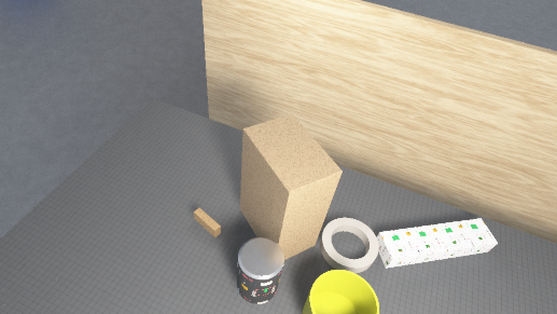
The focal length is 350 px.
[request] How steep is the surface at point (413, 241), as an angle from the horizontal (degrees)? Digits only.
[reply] 0
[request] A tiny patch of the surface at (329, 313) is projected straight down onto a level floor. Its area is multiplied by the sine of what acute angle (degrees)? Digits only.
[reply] 90
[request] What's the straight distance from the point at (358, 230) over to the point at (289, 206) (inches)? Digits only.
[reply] 10
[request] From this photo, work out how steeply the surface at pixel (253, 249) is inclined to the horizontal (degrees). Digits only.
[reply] 0
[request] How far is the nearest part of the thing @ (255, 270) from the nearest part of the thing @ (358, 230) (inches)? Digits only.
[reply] 4
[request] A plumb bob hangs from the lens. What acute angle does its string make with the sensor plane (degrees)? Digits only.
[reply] 46
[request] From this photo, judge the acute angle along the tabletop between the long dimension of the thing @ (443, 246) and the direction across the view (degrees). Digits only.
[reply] 12
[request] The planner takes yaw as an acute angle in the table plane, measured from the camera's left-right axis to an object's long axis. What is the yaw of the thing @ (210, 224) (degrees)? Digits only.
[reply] 41
